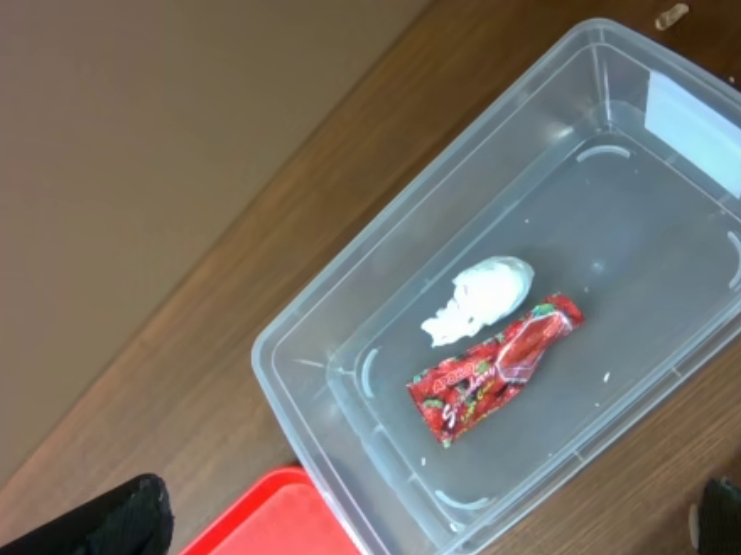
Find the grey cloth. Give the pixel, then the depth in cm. The camera can't see the grey cloth from here.
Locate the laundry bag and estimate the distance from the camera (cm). I don't see the laundry bag anywhere in the frame.
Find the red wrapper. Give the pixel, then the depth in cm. (497,366), 39cm
